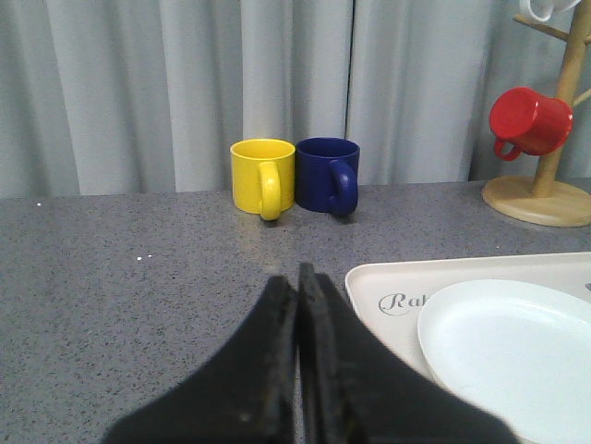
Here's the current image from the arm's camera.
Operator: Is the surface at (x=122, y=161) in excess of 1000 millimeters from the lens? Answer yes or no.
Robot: no
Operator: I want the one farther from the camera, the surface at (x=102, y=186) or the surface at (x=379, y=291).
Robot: the surface at (x=102, y=186)
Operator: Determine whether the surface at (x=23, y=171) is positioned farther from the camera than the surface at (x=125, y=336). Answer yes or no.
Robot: yes
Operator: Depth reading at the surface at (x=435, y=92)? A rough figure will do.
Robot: approx. 660 millimeters
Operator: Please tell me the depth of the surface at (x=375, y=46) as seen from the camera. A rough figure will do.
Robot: approx. 618 millimeters
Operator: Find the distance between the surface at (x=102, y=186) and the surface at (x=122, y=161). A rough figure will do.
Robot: approx. 48 millimeters
